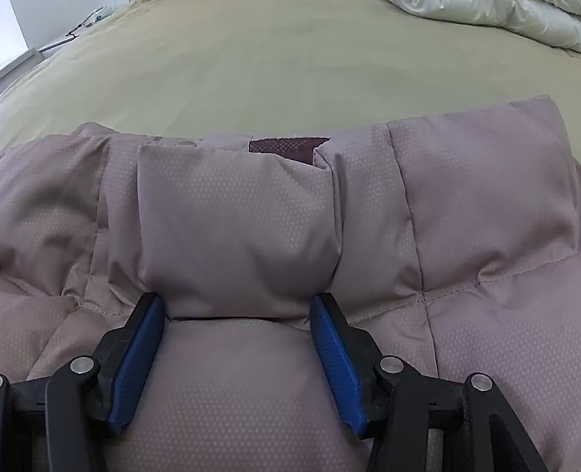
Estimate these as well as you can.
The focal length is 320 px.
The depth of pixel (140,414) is 2.8 inches.
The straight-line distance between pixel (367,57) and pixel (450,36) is 9.2 inches.
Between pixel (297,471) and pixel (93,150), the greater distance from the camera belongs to pixel (93,150).
